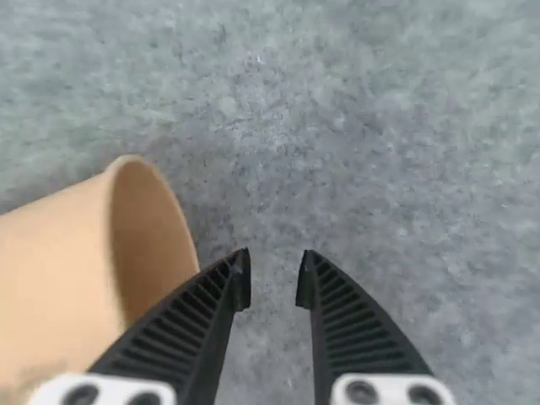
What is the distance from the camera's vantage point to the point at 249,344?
15.7 centimetres

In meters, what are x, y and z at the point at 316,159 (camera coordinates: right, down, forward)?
(0.017, -0.019, 0.170)

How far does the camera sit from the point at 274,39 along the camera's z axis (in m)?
0.178

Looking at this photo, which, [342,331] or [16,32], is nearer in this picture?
[342,331]

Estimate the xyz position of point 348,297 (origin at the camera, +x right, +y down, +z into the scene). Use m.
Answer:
(0.020, 0.026, 0.106)

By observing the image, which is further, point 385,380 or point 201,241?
point 201,241

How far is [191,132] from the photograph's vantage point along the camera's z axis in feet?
0.556

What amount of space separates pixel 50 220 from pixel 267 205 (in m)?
0.086

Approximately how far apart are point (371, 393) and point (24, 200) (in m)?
0.158

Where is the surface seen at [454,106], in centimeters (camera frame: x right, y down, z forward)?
(8.2, -4.5, 17.7)

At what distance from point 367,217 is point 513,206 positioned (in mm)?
67

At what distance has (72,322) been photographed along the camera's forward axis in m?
0.092

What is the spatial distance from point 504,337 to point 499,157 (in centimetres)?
7.9

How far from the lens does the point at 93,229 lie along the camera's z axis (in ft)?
0.309

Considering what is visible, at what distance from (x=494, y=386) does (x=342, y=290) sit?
0.338 feet

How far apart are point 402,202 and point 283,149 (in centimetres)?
5.8

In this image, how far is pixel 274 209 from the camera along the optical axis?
166mm

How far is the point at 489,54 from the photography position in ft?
0.595

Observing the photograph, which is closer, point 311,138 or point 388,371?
point 388,371

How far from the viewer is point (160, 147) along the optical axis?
0.168 meters

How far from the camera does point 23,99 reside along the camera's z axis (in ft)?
0.552
